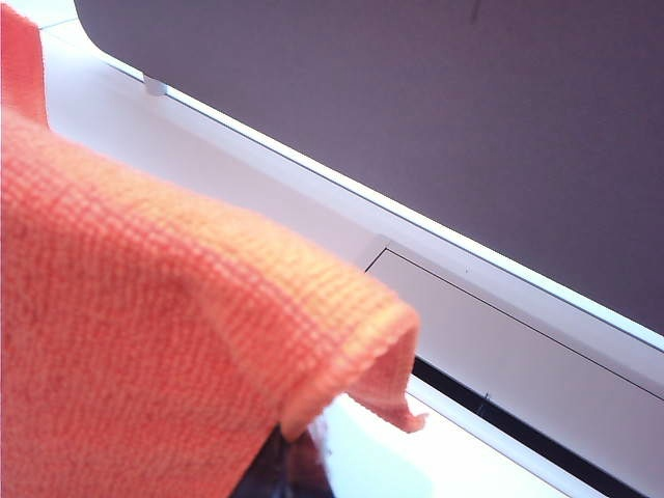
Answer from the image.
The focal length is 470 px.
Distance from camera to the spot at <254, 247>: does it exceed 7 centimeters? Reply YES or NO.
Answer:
YES
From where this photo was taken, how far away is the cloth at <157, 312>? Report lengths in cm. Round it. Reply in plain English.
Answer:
The depth of the cloth at <157, 312> is 10 centimeters.
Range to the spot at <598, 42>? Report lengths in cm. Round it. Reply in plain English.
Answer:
The depth of the spot at <598, 42> is 26 centimeters.
